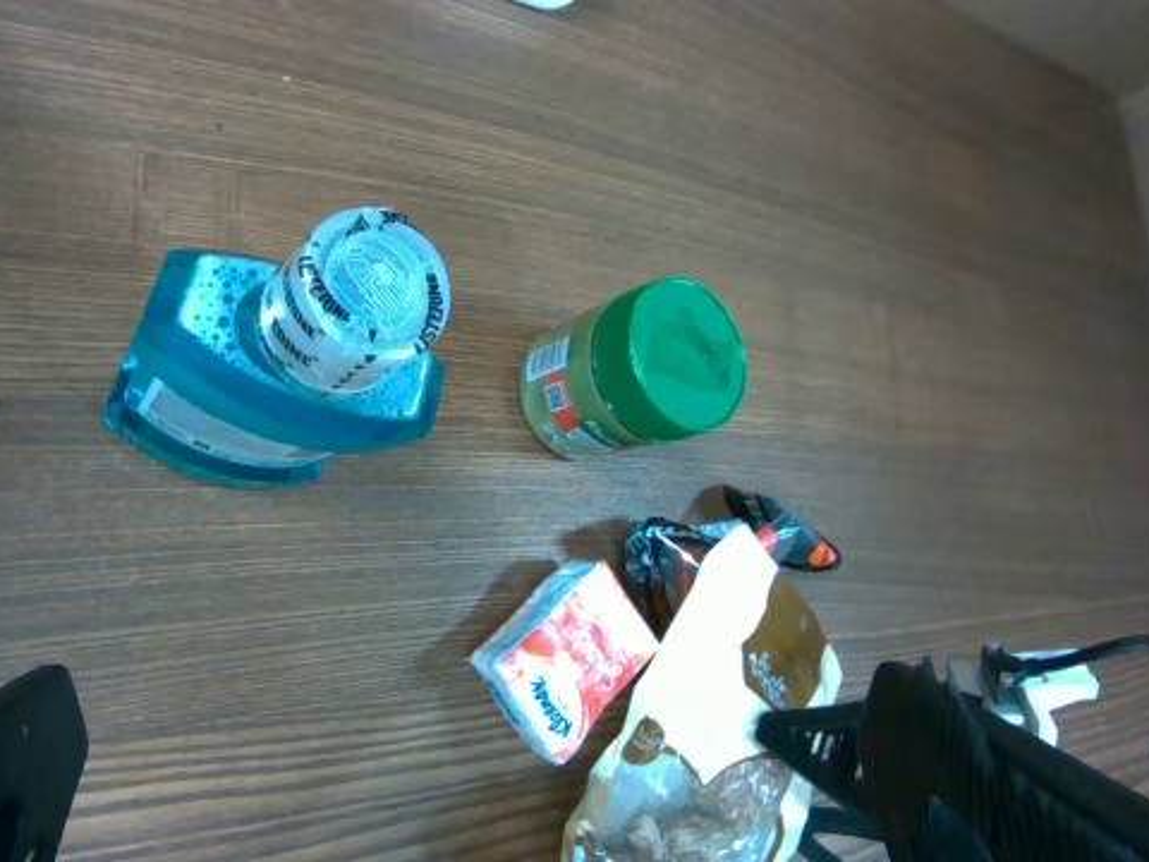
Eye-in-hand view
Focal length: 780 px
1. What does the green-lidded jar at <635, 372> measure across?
2.3 in.
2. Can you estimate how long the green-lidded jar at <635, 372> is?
3.9 in.
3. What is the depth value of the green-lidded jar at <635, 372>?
11.9 in.
